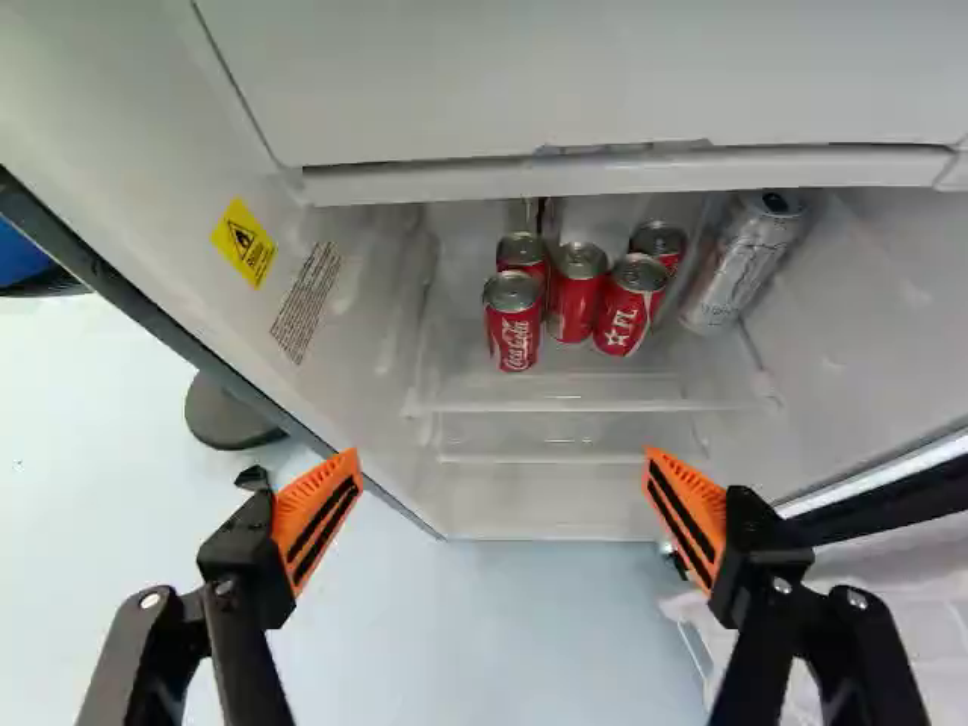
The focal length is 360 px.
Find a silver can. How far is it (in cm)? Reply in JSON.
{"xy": [764, 220], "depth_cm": 30.3}
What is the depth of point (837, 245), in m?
0.290
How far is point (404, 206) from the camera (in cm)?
38.5
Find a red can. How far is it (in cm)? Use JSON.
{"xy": [637, 283], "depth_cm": 33.7}
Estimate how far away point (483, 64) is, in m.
0.139
